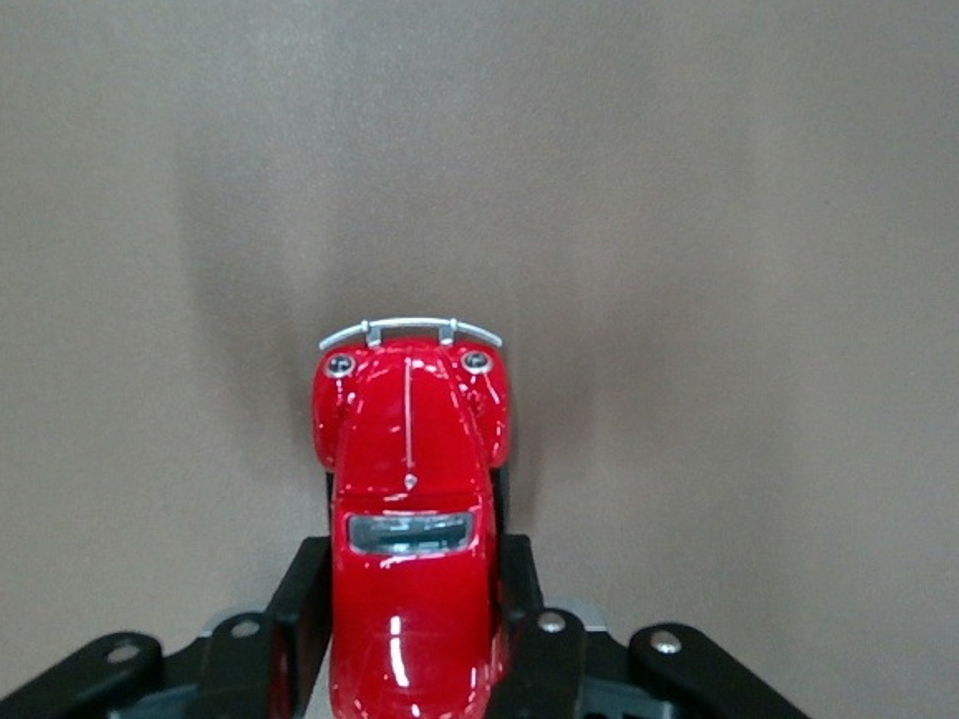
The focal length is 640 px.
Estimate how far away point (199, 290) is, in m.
0.157
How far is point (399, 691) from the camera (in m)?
0.135
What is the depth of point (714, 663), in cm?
10.2
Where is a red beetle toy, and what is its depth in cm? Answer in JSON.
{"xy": [409, 411], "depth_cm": 14.1}
